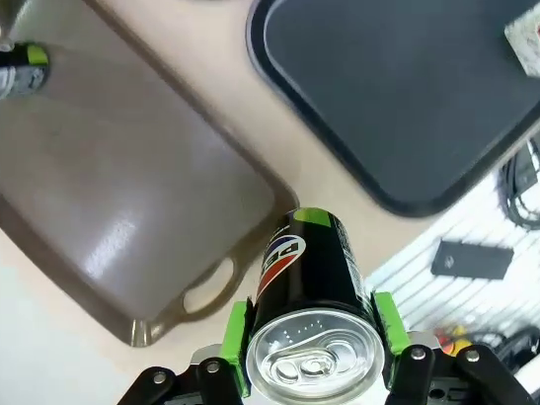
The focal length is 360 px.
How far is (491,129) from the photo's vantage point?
307 millimetres

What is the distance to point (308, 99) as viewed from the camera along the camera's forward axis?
12.06 inches

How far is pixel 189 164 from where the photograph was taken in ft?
1.096

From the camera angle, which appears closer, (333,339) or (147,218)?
(333,339)

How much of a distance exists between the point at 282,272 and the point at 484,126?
0.277 meters

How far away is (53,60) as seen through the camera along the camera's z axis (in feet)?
0.971

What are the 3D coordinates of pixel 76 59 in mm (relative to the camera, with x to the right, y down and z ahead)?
(-190, -139, 296)

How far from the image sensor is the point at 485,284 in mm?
544

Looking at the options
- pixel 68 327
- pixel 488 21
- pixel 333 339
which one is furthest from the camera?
pixel 68 327

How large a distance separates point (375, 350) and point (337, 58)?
0.822 ft

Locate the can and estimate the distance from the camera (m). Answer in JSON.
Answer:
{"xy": [315, 312], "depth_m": 0.120}

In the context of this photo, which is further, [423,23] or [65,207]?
[65,207]

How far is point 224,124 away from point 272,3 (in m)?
0.118

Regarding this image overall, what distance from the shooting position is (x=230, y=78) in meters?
0.305

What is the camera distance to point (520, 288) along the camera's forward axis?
21.59 inches

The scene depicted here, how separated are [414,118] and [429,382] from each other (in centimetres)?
27.1

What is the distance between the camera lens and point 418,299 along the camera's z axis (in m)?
0.558

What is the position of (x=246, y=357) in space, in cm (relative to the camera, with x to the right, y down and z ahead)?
(-0.9, 5.6, 12.2)
